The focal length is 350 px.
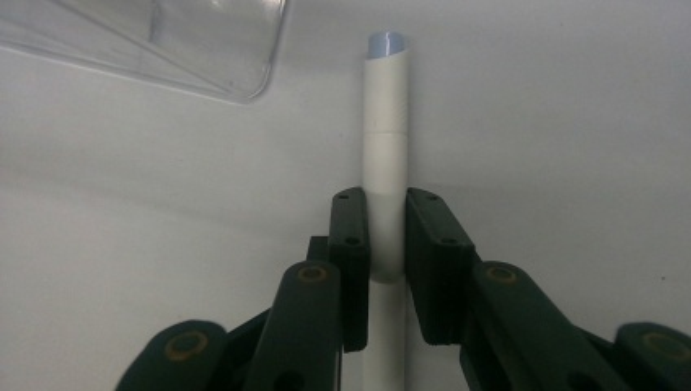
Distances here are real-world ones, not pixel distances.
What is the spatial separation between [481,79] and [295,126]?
0.057 meters

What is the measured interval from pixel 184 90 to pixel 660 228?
0.489 feet

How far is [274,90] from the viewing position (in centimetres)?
11.1

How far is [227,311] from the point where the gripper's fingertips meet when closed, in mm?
57

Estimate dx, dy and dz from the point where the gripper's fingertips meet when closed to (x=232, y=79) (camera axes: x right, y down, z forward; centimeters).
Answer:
(-4.5, -4.6, 0.1)

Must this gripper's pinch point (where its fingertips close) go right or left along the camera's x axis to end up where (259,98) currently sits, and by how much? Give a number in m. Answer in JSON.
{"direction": "left", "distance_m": 0.036}

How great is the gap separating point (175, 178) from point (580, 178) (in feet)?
0.411

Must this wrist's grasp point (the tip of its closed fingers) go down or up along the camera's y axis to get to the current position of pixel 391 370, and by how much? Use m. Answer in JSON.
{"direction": "down", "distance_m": 0.038}

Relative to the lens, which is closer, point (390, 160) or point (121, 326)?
point (390, 160)

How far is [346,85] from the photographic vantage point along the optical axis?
0.108 metres

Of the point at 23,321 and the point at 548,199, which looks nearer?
the point at 548,199

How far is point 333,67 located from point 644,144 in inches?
3.61

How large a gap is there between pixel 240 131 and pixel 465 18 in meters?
0.076

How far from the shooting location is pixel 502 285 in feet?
0.210

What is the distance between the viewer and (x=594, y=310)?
10.2 centimetres

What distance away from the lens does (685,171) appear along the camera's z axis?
0.321 feet

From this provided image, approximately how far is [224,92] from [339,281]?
7.9cm

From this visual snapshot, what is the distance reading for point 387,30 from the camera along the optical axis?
10.6cm

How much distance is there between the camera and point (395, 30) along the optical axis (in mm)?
105

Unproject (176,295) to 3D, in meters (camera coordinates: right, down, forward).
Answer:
(-0.057, 0.034, 0.119)

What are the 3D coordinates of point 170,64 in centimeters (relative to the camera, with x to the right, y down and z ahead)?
(-5.7, -4.3, 11.6)

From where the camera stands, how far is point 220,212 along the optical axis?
116 millimetres

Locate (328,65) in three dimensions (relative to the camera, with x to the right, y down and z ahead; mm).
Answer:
(-5, -40, 109)

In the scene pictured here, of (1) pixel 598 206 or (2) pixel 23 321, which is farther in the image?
(2) pixel 23 321

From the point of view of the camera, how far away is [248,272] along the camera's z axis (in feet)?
0.378
